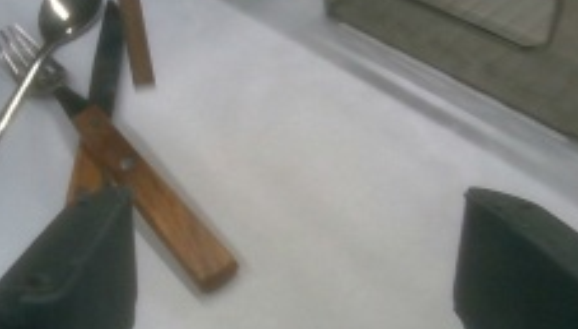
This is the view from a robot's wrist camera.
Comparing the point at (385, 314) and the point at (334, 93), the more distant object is the point at (334, 93).
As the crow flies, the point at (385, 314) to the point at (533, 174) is 8.4 centimeters.
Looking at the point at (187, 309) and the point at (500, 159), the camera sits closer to the point at (187, 309).
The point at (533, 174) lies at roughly 21.9 centimeters from the camera.
